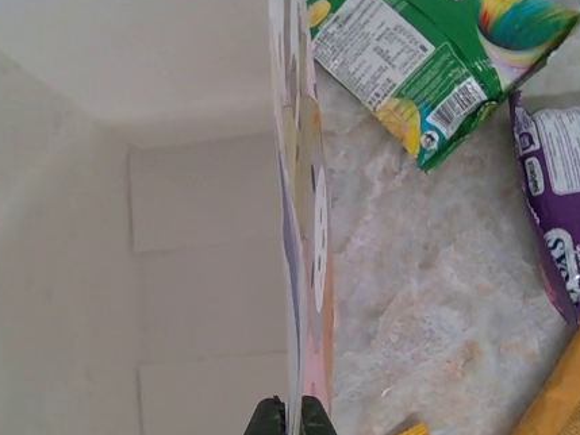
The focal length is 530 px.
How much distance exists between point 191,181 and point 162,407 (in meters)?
0.14

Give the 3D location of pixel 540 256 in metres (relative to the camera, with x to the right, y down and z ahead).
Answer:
(0.139, 0.021, 0.295)

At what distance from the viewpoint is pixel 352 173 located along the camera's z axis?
12.98 inches

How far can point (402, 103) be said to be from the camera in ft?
1.00

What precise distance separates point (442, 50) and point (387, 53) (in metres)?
0.03

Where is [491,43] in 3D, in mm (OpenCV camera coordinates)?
(113, -97, 302)

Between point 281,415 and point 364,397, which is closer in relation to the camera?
point 281,415

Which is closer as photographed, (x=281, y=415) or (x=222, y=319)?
(x=281, y=415)

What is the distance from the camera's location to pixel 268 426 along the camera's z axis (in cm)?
7.9

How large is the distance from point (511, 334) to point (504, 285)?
2.9 cm

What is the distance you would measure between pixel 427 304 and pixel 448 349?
2.9 centimetres

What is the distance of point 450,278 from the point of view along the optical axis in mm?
319

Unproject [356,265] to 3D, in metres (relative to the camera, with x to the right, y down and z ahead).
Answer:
(0.040, 0.029, 0.323)

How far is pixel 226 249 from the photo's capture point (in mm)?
323

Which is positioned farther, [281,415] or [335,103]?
[335,103]

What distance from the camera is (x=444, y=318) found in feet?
1.04

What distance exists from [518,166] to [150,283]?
0.23 meters

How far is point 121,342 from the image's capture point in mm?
297

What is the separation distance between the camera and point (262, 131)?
12.95 inches

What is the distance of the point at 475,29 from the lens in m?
0.30

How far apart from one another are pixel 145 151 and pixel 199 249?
6.9 cm
